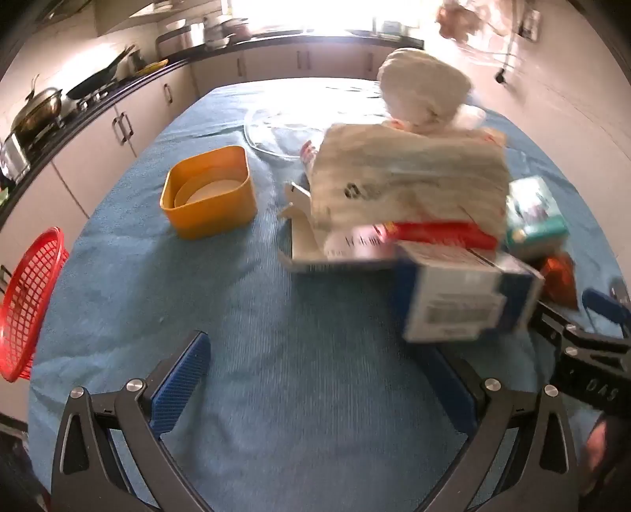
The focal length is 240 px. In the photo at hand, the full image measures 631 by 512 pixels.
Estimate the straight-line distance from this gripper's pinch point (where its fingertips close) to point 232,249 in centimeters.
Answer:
6.8

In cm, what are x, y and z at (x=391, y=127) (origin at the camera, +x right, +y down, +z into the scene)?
(3.3, -5.7, 8.8)

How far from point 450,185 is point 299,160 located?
5.40 inches

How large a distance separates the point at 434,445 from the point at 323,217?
0.122 meters

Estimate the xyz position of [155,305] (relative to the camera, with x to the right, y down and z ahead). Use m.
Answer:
(-0.096, 0.026, 0.122)

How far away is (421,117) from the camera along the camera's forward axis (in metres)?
0.106

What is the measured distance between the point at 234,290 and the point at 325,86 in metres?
0.410

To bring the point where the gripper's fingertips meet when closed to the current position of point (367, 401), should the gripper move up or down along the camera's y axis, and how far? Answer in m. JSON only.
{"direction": "down", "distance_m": 0.029}

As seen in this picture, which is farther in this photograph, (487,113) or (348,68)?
(348,68)

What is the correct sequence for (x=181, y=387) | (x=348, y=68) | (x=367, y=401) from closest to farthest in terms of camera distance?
1. (x=181, y=387)
2. (x=367, y=401)
3. (x=348, y=68)

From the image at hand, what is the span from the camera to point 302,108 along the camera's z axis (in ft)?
0.919

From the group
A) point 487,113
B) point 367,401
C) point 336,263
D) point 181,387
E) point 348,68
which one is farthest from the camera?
point 348,68

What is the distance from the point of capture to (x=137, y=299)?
0.124m

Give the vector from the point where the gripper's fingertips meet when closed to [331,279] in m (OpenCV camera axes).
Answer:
(0.010, -0.025, 0.002)

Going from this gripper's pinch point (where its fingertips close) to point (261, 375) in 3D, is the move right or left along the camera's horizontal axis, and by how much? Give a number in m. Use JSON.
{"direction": "left", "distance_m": 0.024}

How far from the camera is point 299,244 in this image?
13.0 cm

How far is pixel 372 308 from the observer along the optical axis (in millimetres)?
122

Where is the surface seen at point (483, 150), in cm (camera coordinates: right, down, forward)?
(8.5, -5.6, 8.9)

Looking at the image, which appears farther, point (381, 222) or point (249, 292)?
point (249, 292)

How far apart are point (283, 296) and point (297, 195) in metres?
0.055

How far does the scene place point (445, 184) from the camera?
0.100 m

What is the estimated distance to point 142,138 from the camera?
82.1 centimetres

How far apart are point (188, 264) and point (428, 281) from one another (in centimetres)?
13.5

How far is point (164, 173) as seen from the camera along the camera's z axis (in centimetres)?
20.3

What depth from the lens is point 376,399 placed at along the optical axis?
96 millimetres

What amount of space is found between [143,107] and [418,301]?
1315 mm

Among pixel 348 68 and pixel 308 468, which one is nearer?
pixel 308 468
